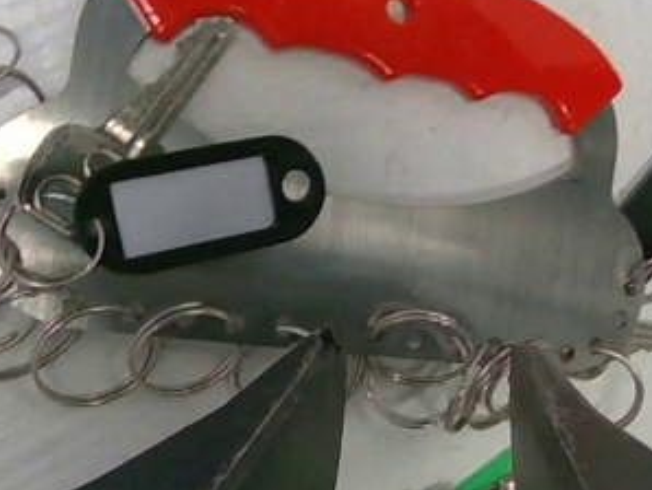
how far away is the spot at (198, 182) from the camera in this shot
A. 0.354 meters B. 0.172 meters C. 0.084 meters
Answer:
B
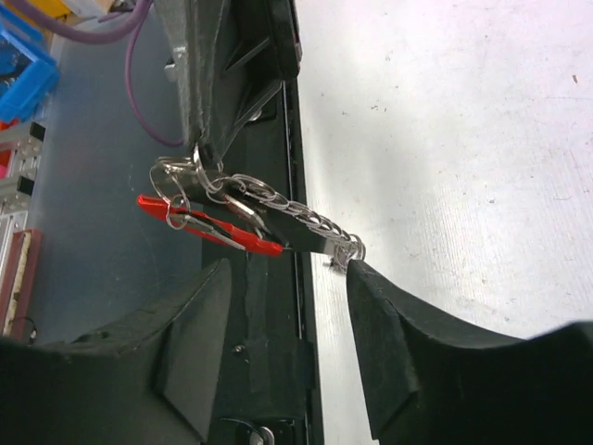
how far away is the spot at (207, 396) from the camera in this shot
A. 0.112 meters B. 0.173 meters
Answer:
A
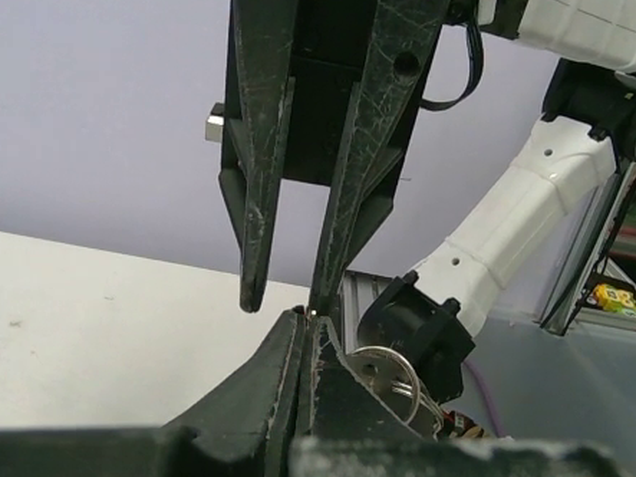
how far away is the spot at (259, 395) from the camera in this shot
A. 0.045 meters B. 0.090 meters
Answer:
B
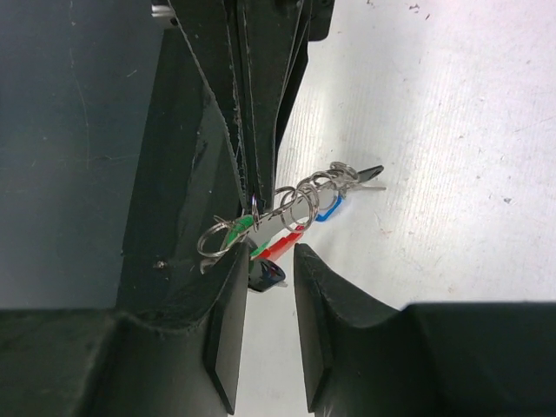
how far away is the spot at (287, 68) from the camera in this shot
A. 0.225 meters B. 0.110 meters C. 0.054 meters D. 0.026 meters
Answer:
B
